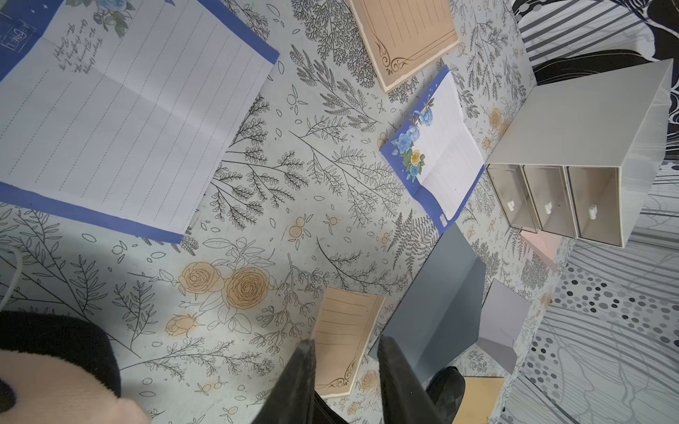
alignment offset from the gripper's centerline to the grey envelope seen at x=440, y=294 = 15.2 centimeters right, then 18.9 centimeters down.
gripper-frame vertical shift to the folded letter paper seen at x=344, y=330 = 16.3 centimeters down.
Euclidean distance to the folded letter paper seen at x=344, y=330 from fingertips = 21.3 centimeters.
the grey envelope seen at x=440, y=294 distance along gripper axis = 21.9 centimeters.
